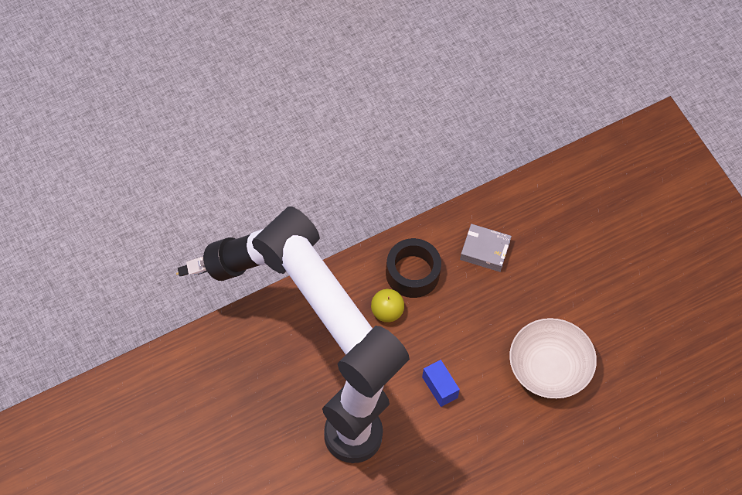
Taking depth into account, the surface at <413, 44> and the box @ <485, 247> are 143cm apart.
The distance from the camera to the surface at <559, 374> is 378cm.
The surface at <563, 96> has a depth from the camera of 513cm.
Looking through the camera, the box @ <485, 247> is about 387cm away.
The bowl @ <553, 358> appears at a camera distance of 379cm.
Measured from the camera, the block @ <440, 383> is 372cm away.
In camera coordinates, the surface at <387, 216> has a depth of 495cm.
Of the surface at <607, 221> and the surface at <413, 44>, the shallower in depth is the surface at <607, 221>.
